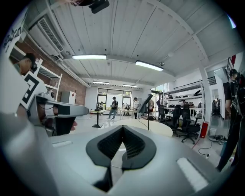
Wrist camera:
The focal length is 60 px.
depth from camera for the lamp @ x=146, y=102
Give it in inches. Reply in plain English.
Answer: The lamp @ x=146, y=102 is at a depth of 24.8 in.
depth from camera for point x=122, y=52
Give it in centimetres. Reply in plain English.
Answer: The camera is separated from point x=122, y=52 by 140.5 cm.
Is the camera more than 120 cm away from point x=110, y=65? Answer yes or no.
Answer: yes
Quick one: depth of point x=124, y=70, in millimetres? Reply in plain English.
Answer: Point x=124, y=70 appears at a camera distance of 2401 mm.
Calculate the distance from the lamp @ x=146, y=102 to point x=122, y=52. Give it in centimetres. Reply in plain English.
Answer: In the real scene, the lamp @ x=146, y=102 and point x=122, y=52 are separated by 159.6 cm, point to point.
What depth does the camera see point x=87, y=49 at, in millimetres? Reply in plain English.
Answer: The range from the camera to point x=87, y=49 is 1205 mm.
